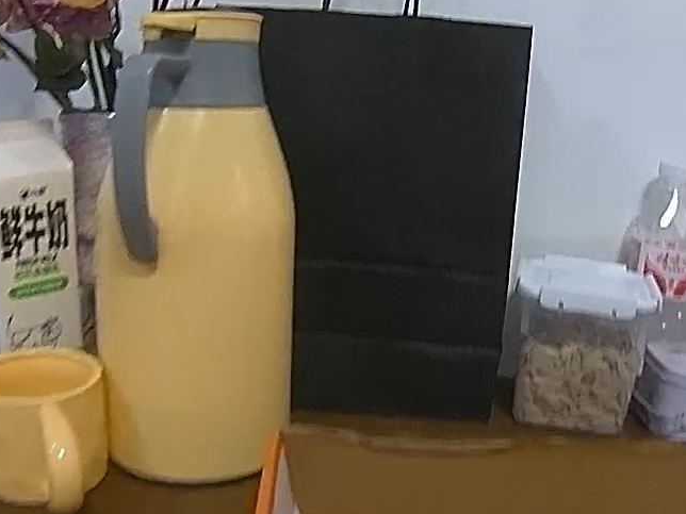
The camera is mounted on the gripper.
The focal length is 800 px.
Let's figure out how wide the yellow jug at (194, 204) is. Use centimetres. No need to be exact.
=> 13 centimetres.
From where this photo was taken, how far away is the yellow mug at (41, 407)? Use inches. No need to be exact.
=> 18 inches.
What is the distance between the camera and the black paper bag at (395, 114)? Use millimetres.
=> 593 millimetres.
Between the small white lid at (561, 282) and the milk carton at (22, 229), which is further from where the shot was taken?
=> The small white lid.
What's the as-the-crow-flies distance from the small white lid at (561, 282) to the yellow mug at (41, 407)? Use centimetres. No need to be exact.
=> 41 centimetres.
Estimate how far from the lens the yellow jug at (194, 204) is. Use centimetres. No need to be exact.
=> 47 centimetres.
